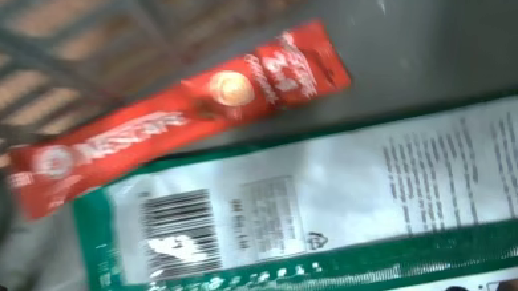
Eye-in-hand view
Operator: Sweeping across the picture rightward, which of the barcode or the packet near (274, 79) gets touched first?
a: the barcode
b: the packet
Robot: a
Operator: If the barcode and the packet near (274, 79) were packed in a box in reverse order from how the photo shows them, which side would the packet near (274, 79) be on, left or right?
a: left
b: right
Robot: a
